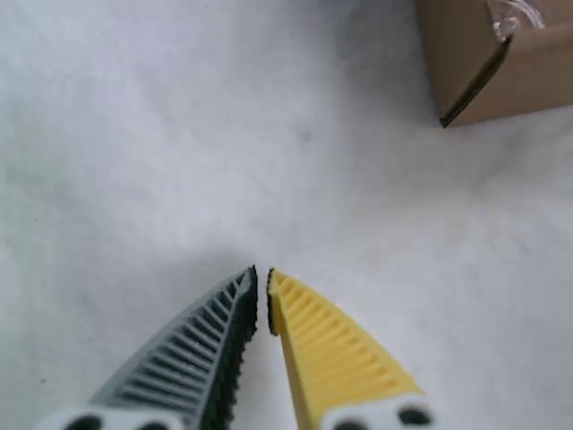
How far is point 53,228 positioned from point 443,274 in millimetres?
173

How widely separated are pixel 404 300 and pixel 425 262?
0.68 inches

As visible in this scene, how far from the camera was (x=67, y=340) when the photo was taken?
18.0cm

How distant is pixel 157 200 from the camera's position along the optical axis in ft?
0.599

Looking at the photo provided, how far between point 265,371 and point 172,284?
5.4 cm

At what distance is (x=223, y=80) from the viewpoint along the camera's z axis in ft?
0.611

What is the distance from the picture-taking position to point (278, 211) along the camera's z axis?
0.569 ft

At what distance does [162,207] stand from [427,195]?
0.375 ft

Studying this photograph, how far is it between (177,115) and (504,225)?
0.147 metres

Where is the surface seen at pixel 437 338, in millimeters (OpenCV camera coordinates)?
(59, 46, 157)

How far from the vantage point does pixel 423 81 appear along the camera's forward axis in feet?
0.567

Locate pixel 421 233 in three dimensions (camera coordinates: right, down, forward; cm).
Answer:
(5.5, 0.6, 16.4)

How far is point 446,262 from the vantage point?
0.161 metres

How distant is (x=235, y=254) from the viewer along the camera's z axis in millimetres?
174

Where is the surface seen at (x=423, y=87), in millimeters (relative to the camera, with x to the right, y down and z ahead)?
(59, -56, 173)

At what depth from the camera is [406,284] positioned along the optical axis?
0.530 feet

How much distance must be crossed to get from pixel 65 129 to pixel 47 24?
0.194ft

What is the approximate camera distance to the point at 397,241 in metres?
0.164
